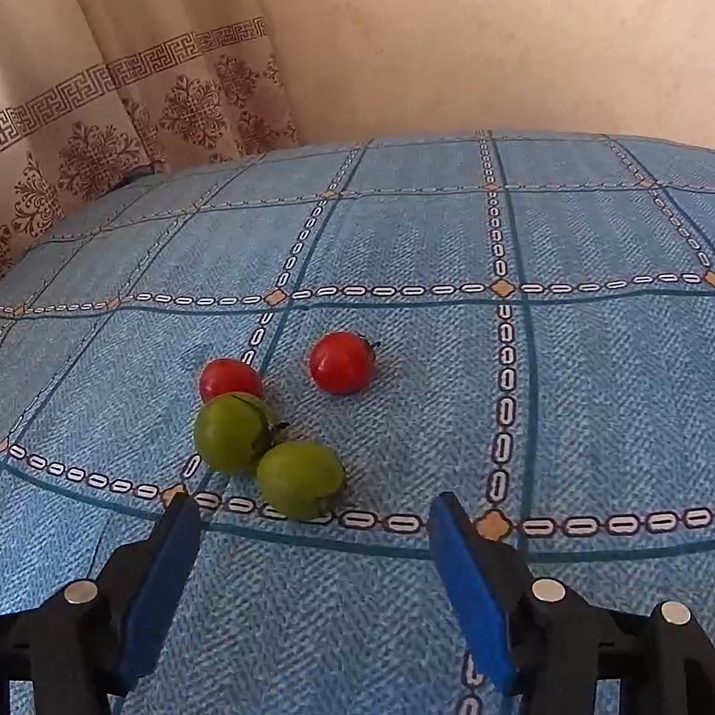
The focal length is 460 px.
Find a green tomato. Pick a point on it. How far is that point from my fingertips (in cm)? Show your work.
Where the fingertips would meet: at (314, 513), depth ≈ 12.9 cm
Green tomato: at (301, 475), depth ≈ 15.1 cm
Forward = object depth − fingertip depth = 15.1 − 12.9 = 2.2 cm
Right of the fingertips ≈ -0.4 cm
Down from the fingertips ≈ -0.7 cm
Distance = √(forward² + right² + down²) = √(2.2² + (-0.4)² + (-0.7)²) = 2.3 cm
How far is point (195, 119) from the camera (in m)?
0.671
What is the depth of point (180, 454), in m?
0.200
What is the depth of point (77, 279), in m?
0.348
